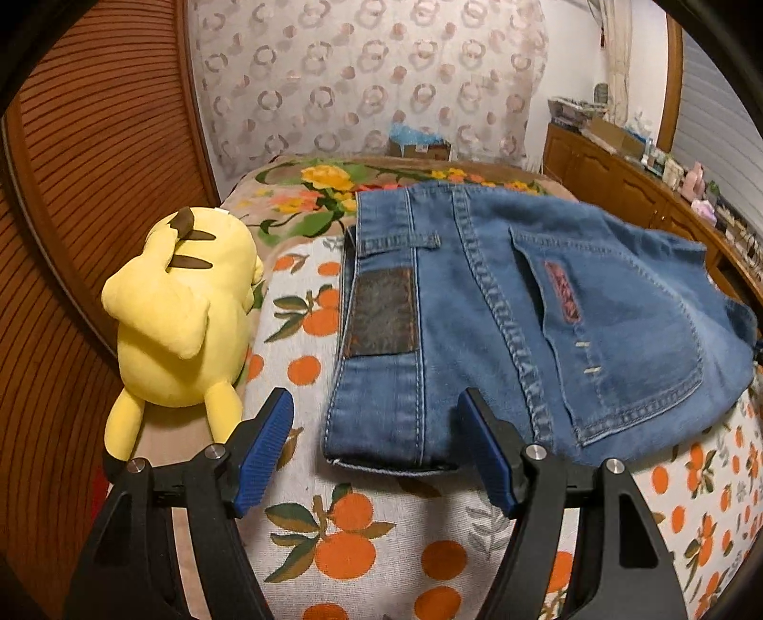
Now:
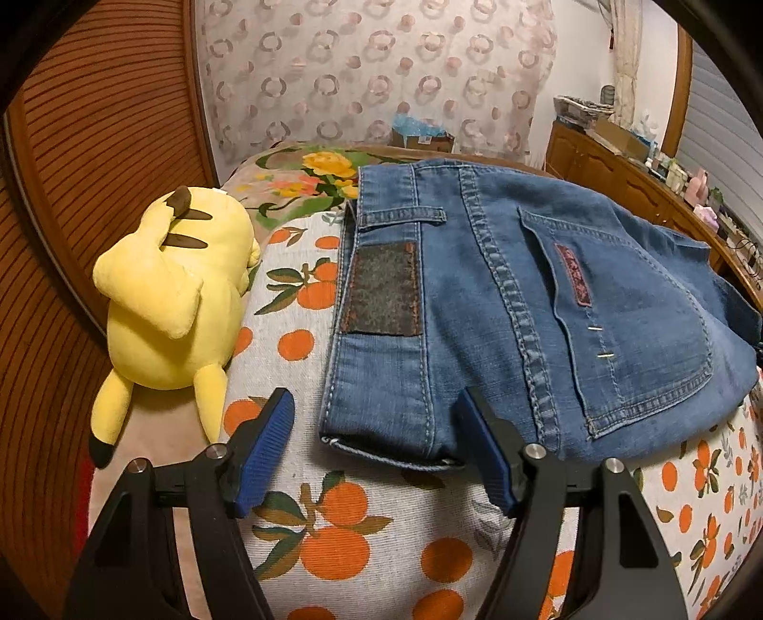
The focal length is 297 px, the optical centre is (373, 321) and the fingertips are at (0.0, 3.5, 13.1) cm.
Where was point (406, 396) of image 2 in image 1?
[397, 412]
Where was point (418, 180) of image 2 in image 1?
[413, 204]
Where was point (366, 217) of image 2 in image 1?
[365, 245]
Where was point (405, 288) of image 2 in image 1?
[402, 311]
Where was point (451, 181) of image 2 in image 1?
[444, 205]
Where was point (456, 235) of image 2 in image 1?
[449, 259]
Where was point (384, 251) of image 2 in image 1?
[382, 277]
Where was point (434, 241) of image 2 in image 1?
[429, 265]
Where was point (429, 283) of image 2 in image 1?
[425, 304]
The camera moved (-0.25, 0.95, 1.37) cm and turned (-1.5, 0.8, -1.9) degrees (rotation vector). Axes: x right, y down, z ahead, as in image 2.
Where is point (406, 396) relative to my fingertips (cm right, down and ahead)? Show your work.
Same point in image 1: (397, 412)
Lens distortion: too large to triangulate
Depth by eye ≈ 11.2 cm
Right of the camera = (x - centre x) · depth / focal length = (406 - 373) · 11.2 / 297 = 1.2 cm
Down from the camera = (y - centre y) · depth / focal length = (396 - 321) · 11.2 / 297 = 2.8 cm
Offset = (right, down, depth) - fingertips = (1.2, 2.8, 11.2) - (0.0, 3.5, 13.1) = (1.2, -0.7, -1.9) cm
Is that point where the fingertips would close? maybe
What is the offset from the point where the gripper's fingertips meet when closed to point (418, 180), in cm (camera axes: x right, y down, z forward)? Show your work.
Same point in image 1: (413, 204)
Lens distortion: too large to triangulate
Depth by eye ≈ 19.5 cm
Right of the camera ≈ 3.3 cm
Down from the camera ≈ -10.2 cm
Offset = (right, down, depth) - fingertips = (3.3, -10.2, 19.5) - (0.0, 3.5, 13.1) = (3.3, -13.7, 6.4) cm
Is that point where the fingertips would close? no
